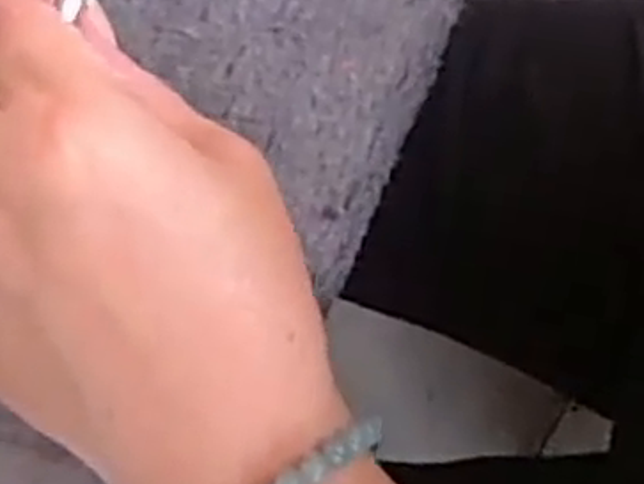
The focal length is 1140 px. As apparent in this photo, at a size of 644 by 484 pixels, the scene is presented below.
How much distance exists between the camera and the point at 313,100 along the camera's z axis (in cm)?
27.2

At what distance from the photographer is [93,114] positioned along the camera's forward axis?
210mm

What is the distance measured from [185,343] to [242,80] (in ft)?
0.268

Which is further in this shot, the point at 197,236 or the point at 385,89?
the point at 385,89

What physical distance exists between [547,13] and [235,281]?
0.361 metres

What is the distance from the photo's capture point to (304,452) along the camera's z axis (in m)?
0.217

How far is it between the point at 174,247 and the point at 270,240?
0.073 ft

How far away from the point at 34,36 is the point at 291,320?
7.5cm

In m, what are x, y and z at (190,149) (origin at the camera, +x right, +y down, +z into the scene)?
(-0.026, -0.018, 0.222)

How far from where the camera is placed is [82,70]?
0.217 meters

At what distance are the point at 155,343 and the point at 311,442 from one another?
0.115 ft

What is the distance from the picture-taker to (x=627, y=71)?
0.530 m

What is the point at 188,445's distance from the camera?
21.5cm

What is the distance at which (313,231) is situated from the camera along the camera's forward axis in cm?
27.0

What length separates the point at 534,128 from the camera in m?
0.543

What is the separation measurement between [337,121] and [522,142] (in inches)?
11.28

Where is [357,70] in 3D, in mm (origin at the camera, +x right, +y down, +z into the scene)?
(8, -41, 275)

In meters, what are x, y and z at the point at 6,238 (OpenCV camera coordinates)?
(-0.060, -0.001, 0.214)

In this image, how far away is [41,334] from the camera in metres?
0.217
